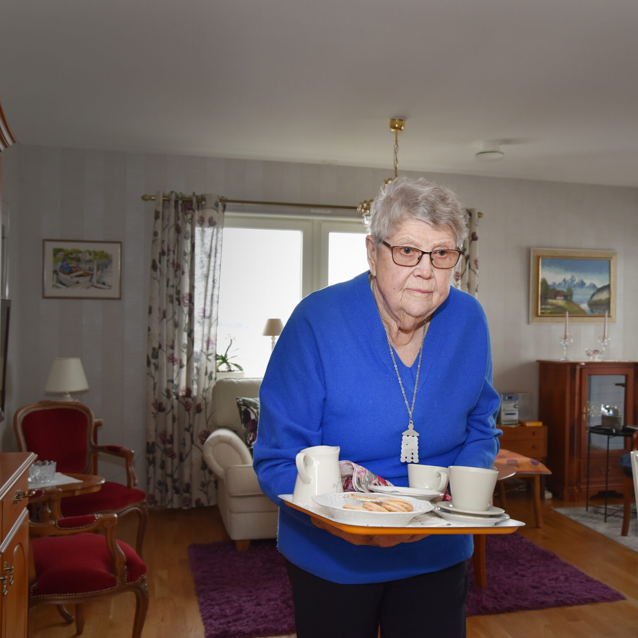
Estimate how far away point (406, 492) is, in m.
1.168
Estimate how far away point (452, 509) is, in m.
1.132
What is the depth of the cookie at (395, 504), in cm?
108.7
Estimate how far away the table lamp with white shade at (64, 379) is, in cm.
417.2
